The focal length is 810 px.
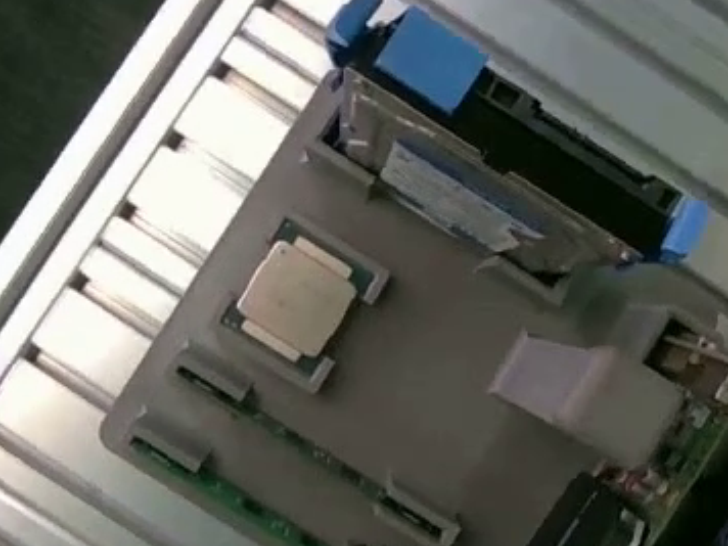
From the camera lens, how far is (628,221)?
0.742ft

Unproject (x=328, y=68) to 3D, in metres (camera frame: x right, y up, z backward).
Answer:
(-0.017, 0.097, -0.382)

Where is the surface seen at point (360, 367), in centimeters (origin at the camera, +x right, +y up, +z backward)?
(-0.1, -4.3, -36.9)

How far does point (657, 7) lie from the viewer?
38.9cm

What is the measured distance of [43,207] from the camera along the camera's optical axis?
376mm

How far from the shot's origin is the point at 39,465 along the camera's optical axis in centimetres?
37.5

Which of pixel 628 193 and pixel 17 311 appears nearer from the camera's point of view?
pixel 628 193

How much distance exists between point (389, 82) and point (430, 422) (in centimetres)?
19.1

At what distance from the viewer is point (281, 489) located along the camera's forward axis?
36.6cm

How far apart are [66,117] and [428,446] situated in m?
1.015

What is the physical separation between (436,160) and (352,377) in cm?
14.3

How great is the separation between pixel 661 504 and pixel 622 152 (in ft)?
0.551

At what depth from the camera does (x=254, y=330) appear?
0.358m

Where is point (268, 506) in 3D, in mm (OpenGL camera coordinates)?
(-43, -106, -366)

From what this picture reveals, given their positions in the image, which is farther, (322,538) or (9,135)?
(9,135)

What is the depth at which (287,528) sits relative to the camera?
355 mm

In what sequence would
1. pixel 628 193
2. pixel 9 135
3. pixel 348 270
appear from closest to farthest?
pixel 628 193, pixel 348 270, pixel 9 135

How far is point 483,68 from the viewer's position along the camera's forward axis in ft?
0.747

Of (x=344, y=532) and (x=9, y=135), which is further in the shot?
(x=9, y=135)

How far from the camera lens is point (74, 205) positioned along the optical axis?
38.3cm

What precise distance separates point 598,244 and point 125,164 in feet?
0.766

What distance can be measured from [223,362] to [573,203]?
0.642ft

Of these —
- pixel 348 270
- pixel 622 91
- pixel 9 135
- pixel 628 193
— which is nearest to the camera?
pixel 628 193
